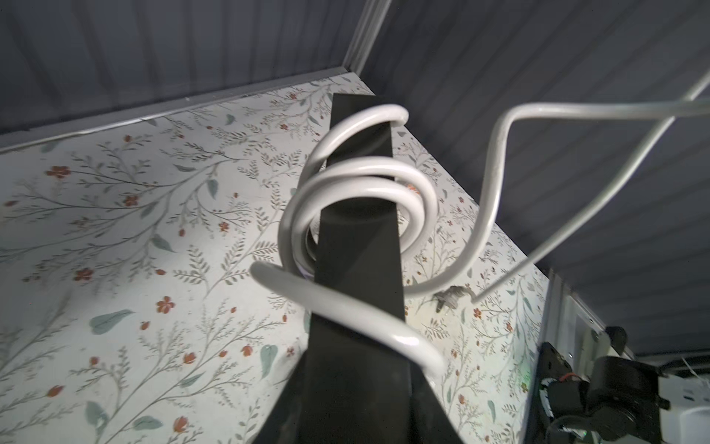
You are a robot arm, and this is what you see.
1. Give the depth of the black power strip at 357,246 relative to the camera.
roughly 0.087 metres
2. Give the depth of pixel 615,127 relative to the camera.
roughly 0.446 metres
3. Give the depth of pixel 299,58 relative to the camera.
roughly 0.556 metres
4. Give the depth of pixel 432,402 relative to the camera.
roughly 0.066 metres
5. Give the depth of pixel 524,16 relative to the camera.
roughly 0.453 metres
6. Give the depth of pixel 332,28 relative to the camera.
roughly 0.562 metres
